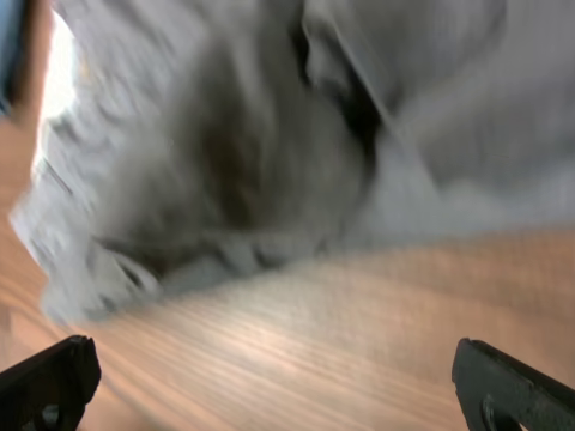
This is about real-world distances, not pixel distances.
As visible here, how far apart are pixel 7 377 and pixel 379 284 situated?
165 mm

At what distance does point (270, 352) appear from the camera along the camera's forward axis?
24.7 cm

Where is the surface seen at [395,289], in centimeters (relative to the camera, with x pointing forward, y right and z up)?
(19.6, 5.4, -3.7)

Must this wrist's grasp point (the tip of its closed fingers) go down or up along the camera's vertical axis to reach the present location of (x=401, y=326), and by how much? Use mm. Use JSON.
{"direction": "down", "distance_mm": 21}

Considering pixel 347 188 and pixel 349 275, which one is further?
pixel 349 275

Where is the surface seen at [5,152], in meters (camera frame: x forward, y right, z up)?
(0.408, -0.305, 0.068)

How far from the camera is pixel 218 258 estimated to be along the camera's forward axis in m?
0.239

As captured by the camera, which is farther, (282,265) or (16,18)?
(16,18)

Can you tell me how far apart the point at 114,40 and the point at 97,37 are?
21mm

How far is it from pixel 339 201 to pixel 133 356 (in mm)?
249

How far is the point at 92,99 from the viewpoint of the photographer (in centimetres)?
30.7

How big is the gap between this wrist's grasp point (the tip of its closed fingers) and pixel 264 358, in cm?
16.6

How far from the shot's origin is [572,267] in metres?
0.155

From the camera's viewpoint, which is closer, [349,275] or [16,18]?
[349,275]

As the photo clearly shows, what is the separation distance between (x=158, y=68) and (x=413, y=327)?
22.5 centimetres

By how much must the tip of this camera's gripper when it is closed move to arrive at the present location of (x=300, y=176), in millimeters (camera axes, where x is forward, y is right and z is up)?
(94, 9, 54)

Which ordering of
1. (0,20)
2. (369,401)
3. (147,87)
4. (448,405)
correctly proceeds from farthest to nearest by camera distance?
(0,20), (147,87), (369,401), (448,405)

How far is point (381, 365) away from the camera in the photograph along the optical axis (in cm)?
20.6

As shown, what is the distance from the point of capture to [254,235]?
0.703 feet

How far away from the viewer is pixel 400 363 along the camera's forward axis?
0.657ft

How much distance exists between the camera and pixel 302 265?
22.4 cm

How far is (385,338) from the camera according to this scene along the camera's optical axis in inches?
7.98

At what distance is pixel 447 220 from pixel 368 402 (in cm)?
11.1

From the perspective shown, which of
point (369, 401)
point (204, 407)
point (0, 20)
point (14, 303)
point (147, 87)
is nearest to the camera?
point (369, 401)

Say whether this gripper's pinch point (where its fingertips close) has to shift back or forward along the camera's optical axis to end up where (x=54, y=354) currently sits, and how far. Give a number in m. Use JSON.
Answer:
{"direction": "back", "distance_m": 0.018}

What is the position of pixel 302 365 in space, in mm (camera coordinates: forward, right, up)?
(235, 9, -91)

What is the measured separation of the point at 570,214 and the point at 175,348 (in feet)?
0.873
